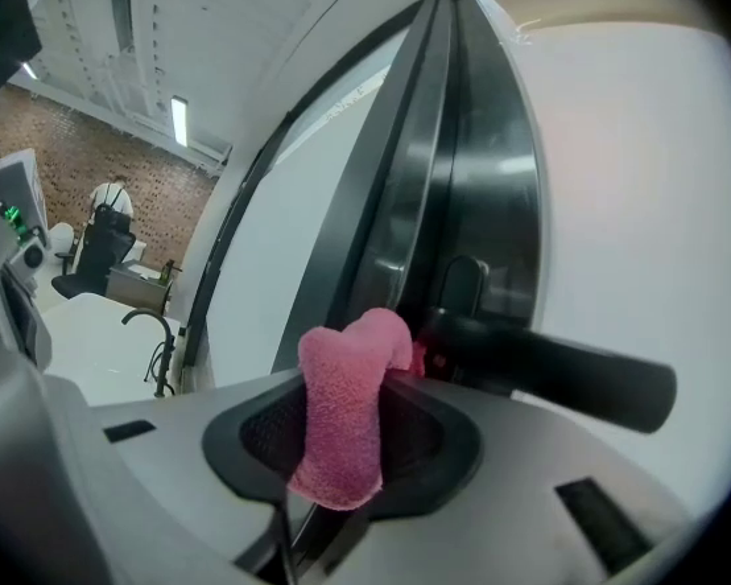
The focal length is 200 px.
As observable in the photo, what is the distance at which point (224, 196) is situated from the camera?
1.901 meters

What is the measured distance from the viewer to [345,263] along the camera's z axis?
0.160 m

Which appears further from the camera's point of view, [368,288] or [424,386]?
[368,288]

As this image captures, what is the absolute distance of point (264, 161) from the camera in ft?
4.506

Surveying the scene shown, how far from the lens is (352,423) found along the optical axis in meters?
0.096

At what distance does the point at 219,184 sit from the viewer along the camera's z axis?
1.840 metres

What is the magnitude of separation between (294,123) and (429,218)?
2.015 m

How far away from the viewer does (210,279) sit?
1.335 metres

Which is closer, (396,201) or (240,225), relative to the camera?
(396,201)

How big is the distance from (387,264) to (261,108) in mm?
2454

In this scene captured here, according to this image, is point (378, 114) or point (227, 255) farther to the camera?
point (227, 255)

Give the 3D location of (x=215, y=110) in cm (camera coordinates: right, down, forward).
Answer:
(-174.5, -214.4, 137.9)

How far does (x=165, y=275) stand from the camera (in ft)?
4.094

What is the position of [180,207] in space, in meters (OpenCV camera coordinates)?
(-3.148, -1.379, 2.353)

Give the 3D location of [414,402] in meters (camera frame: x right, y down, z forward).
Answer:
(0.022, 0.047, 0.081)

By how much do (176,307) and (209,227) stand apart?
1056 millimetres

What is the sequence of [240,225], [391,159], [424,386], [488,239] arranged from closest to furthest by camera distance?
[424,386] → [488,239] → [391,159] → [240,225]

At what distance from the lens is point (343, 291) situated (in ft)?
0.527

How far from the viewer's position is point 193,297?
187.8 centimetres

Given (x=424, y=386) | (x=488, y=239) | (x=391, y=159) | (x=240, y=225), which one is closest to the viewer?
(x=424, y=386)

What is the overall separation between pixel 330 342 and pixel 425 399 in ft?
0.165

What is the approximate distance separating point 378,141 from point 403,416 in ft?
0.756

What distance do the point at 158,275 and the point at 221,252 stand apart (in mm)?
724
